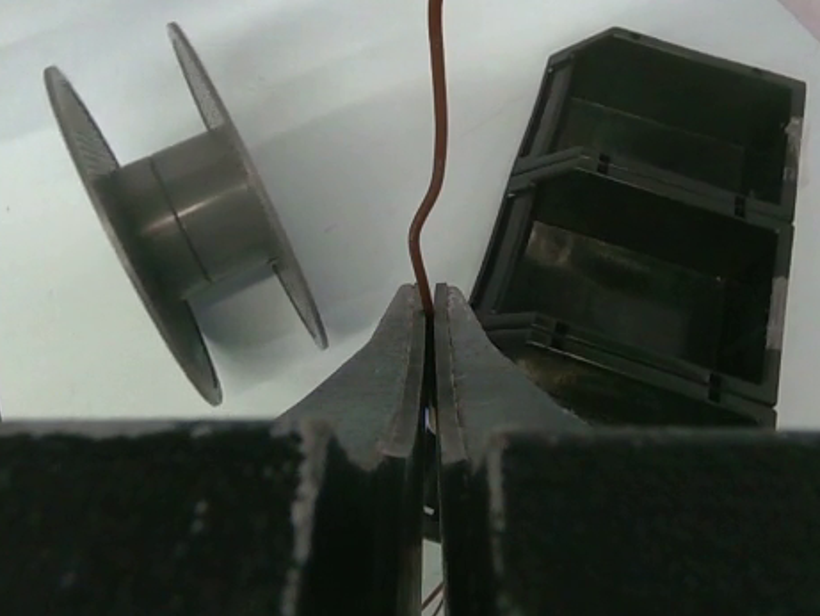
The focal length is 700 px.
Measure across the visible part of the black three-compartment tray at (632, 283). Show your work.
Physical span ~ 18.2 cm
Opposite edges: (500, 214), (790, 243)
Span in the image = sqrt((790 - 500)**2 + (243 - 214)**2) = 291 px
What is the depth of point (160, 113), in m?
0.544
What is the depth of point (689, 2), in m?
0.630
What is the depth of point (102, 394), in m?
0.439
